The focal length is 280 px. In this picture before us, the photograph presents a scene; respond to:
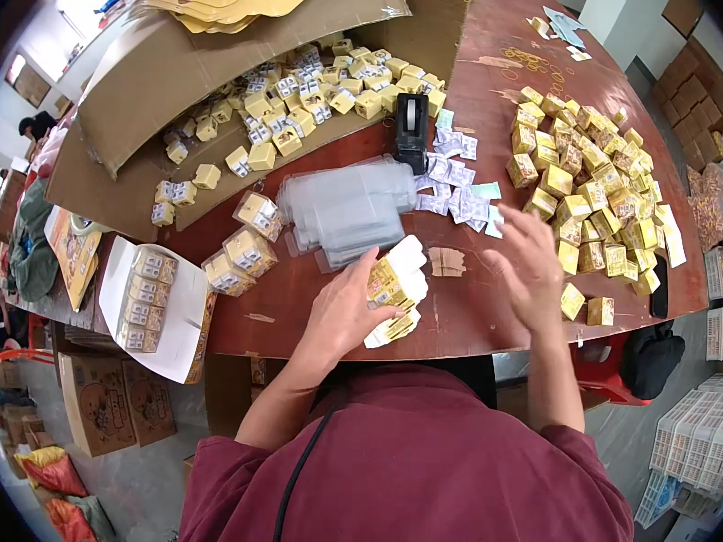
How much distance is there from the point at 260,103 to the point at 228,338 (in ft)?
1.483

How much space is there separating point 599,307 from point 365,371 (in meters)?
0.435

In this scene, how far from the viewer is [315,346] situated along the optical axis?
0.308m

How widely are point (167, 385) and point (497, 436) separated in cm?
144.1

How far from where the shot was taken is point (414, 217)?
1.500ft

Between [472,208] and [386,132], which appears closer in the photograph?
[472,208]

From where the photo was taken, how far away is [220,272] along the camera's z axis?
0.388 m

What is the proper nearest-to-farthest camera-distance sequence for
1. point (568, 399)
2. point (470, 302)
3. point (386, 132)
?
point (568, 399), point (470, 302), point (386, 132)

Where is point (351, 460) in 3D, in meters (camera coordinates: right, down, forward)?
(-0.010, 0.164, 0.200)

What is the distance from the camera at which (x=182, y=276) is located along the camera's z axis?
1.541 feet

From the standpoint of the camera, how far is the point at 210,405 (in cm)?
70.0

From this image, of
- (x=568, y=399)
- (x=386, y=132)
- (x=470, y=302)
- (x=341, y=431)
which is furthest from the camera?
(x=386, y=132)

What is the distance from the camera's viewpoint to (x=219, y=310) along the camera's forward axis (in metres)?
0.463

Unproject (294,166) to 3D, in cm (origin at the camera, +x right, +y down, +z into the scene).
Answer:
(-13.3, -20.6, 50.8)

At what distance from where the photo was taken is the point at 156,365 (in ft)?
1.304

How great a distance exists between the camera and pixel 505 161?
0.455 meters

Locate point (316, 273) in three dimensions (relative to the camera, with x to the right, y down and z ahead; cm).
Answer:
(-7.4, 0.4, 44.9)

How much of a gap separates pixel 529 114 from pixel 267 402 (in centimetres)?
67.5

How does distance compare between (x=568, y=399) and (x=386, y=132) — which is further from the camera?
(x=386, y=132)

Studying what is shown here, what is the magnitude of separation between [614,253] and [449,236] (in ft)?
1.037

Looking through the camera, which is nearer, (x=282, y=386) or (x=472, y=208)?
(x=282, y=386)

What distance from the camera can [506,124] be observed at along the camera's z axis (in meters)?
0.468

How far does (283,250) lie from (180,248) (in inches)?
10.44
